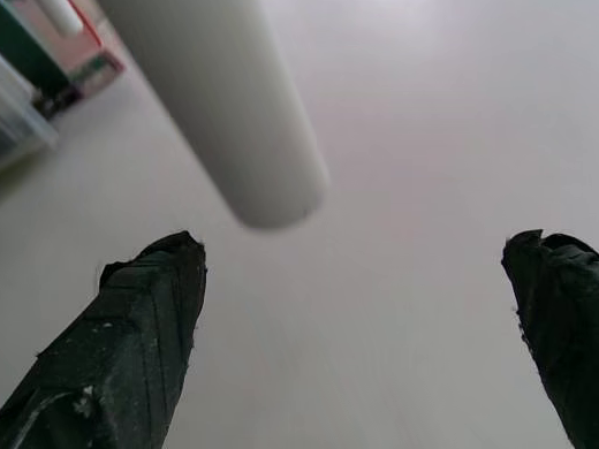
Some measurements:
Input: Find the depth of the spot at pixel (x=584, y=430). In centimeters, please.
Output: 7.3 cm, roughly.
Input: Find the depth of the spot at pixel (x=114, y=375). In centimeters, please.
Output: 6.4 cm, roughly.
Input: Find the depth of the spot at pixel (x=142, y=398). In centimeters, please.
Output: 7.2 cm, roughly.
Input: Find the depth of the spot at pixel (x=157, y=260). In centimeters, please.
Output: 8.8 cm, roughly.
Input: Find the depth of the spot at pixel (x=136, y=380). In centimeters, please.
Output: 7.0 cm, roughly.
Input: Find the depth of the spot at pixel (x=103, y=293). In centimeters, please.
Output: 7.9 cm, roughly.
